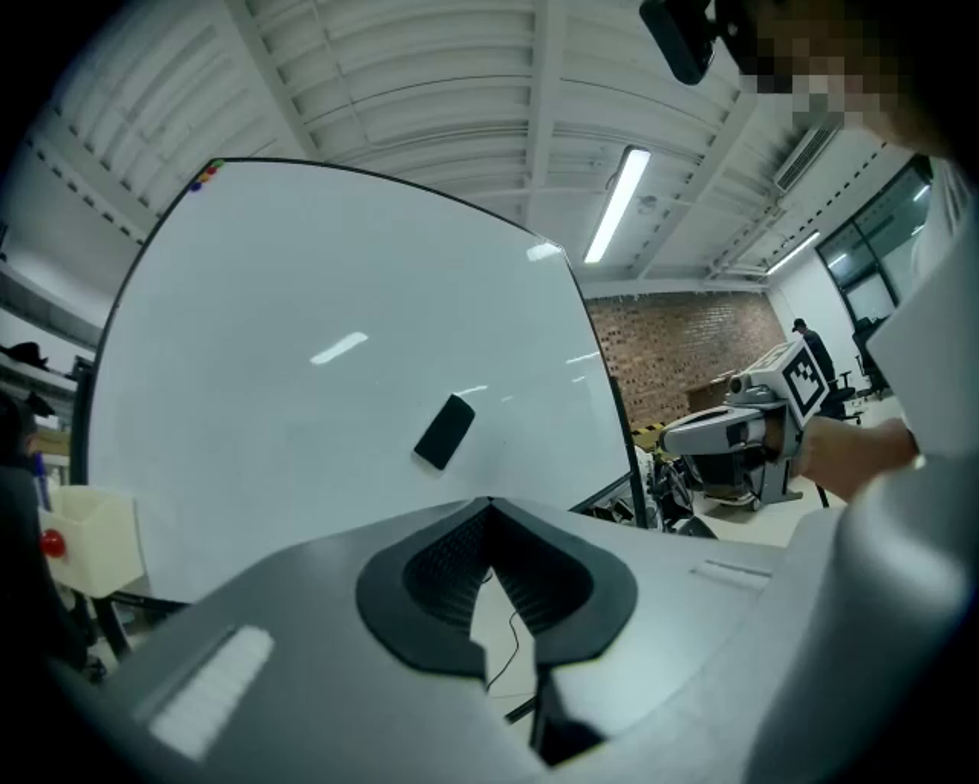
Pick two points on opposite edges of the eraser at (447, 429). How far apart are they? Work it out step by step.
Real size ≈ 11.6 cm
Endpoints: (427, 460), (465, 403)
Size in the image = √((465 − 427)² + (460 − 403)²) = 69 px
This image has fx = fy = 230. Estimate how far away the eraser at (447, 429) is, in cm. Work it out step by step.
Depth = focal length × real size ÷ size in the image = 230 × 11.6 ÷ 69 = 38.7 cm
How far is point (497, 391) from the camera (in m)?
0.457
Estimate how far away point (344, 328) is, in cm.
33.3
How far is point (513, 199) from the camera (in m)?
1.976
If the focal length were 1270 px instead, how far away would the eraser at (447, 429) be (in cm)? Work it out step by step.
Depth = focal length × real size ÷ size in the image = 1270 × 11.6 ÷ 69 = 213.5 cm
